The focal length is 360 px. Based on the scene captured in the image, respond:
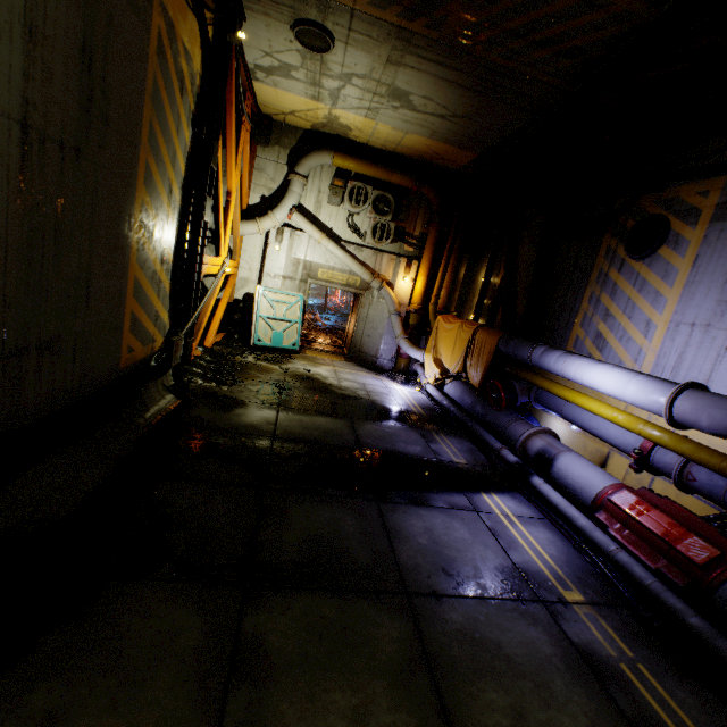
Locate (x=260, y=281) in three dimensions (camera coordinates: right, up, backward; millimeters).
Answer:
(-3548, 2843, -12547)

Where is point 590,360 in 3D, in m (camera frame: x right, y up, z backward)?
(3.80, 0.05, -6.10)

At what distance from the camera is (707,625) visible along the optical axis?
3.55m

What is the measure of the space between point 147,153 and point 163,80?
977 millimetres

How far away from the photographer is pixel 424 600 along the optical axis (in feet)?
11.4

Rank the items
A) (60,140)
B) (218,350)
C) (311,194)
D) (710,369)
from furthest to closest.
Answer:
1. (311,194)
2. (218,350)
3. (710,369)
4. (60,140)

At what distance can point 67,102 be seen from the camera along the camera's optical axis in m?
3.02

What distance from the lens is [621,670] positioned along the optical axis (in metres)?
3.20

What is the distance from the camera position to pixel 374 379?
1155 centimetres

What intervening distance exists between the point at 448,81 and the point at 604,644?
30.8ft

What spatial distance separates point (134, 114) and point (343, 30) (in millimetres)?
4769

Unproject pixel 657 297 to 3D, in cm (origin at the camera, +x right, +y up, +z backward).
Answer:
(512, 116, -634)

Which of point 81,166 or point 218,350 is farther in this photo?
point 218,350

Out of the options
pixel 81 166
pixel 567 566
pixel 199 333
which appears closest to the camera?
pixel 81 166

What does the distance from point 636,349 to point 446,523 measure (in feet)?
15.8

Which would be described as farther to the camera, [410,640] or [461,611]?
[461,611]

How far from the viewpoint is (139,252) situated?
15.8ft

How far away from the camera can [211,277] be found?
1227 centimetres

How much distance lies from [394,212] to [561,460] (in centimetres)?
943

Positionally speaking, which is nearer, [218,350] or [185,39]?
[185,39]

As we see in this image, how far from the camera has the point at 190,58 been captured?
526 cm

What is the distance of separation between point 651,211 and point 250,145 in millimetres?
10931

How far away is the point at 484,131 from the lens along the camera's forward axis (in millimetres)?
9156
